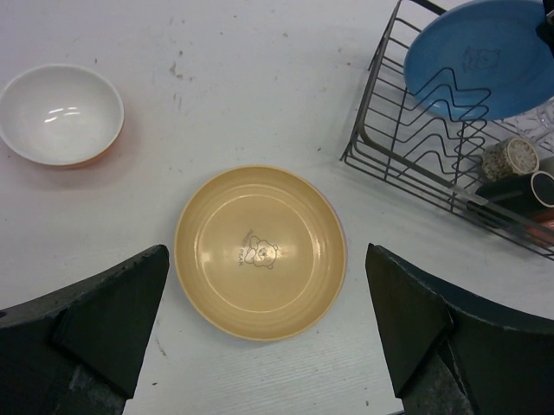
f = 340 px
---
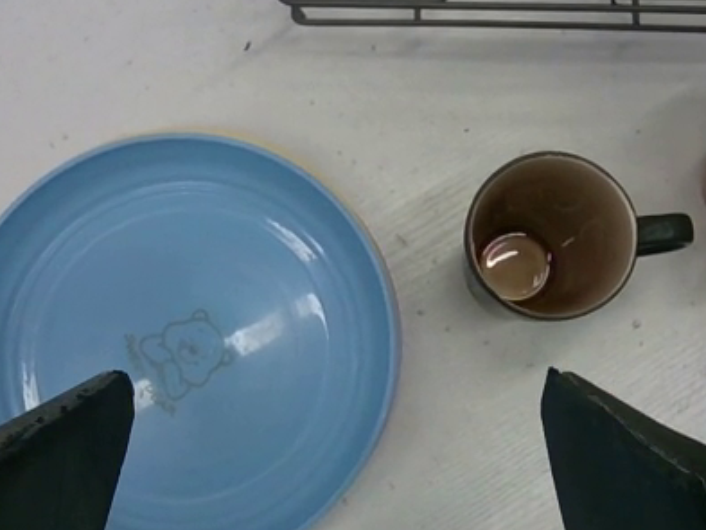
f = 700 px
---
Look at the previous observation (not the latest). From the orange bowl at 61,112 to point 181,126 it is 13.0 centimeters.
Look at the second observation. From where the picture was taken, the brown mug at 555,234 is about 33.4 centimeters away.
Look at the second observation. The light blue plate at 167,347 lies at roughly 33.1 centimeters from the camera.
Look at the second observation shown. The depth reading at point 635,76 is 36.9 centimeters.
